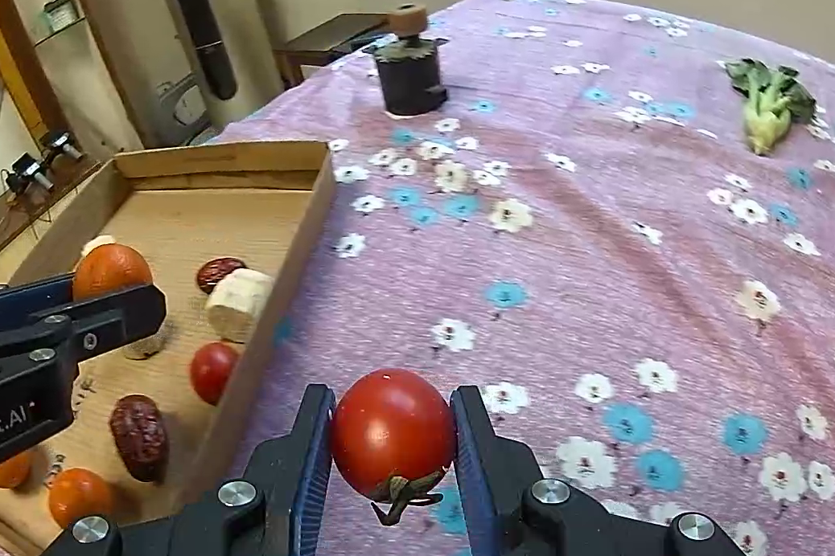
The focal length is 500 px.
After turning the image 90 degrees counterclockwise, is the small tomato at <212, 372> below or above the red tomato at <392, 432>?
Below.

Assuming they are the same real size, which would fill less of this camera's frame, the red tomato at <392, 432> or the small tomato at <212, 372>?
The small tomato.

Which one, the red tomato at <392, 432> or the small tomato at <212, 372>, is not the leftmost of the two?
The red tomato.

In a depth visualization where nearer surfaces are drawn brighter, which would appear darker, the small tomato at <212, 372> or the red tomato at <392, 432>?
The small tomato.

